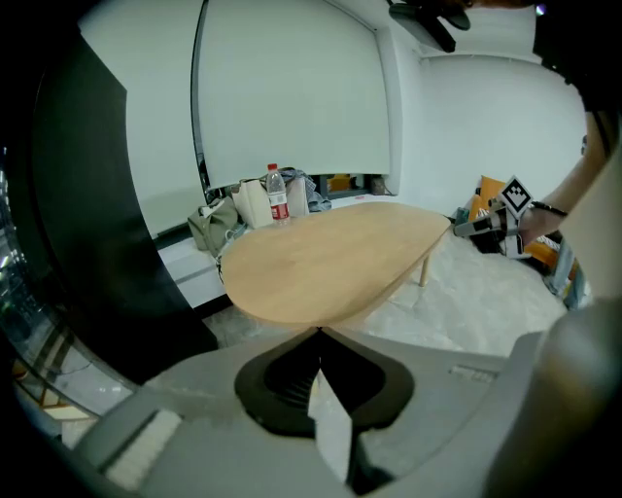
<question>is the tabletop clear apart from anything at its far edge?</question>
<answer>Yes, the rest of the tabletop is empty.</answer>
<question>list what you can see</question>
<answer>wooden table, bottle, bags, window blinds, person's arm, gripper</answer>
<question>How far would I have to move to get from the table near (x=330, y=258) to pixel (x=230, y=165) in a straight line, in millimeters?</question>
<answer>It comes to 814 millimetres.</answer>
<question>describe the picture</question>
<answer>A fisheye view from a gripper shows a light wooden table with a red-capped bottle at its far side, bags and pale blinds behind it, and someone's arm on the right.</answer>
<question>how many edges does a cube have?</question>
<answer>12 edges</answer>
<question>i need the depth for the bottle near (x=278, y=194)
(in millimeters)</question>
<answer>Depth: 450 millimetres.</answer>
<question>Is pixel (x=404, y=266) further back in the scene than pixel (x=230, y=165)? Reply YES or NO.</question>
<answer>NO</answer>
